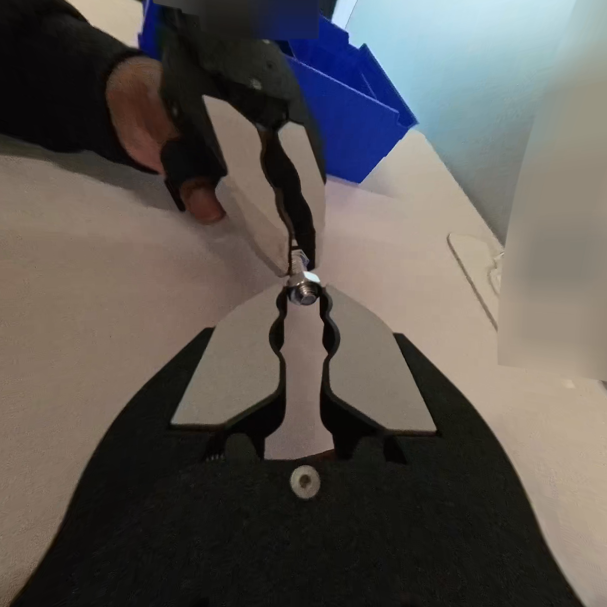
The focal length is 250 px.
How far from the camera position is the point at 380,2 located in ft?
2.664

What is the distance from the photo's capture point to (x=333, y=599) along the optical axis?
0.036m

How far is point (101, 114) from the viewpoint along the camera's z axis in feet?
0.564

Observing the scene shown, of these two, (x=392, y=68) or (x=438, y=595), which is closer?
(x=438, y=595)

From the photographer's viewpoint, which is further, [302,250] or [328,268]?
[328,268]

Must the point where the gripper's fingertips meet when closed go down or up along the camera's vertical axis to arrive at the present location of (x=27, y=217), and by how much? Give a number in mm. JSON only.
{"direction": "up", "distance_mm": 47}

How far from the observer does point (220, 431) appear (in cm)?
6.1

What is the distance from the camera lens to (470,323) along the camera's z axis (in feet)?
1.078

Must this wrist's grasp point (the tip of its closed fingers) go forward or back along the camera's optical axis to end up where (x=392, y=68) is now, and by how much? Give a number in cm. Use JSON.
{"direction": "forward", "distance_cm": 62.9}

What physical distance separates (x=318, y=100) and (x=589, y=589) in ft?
1.638

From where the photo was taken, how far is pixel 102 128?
17.8cm

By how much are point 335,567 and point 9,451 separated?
0.166 m

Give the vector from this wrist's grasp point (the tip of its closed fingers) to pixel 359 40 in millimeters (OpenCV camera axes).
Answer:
(199, -911, 751)

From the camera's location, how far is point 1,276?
0.149 metres

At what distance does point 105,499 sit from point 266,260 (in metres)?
0.108

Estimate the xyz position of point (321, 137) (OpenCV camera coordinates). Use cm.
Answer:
(2.2, -19.8, 30.2)

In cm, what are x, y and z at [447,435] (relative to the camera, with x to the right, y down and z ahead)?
(3.4, 3.1, 6.0)

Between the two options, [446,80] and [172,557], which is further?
[446,80]

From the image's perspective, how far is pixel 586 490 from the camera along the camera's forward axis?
266 mm

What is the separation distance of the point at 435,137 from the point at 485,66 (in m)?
0.146

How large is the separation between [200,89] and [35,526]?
21.2cm

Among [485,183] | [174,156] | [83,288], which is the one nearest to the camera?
[174,156]

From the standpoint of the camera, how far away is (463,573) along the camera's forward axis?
0.039m

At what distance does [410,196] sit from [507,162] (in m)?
0.259

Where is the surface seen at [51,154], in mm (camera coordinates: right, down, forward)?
(-199, -118, 201)

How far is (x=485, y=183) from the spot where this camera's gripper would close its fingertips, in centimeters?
61.9

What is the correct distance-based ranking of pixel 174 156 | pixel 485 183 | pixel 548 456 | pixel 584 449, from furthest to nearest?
pixel 485 183, pixel 584 449, pixel 548 456, pixel 174 156
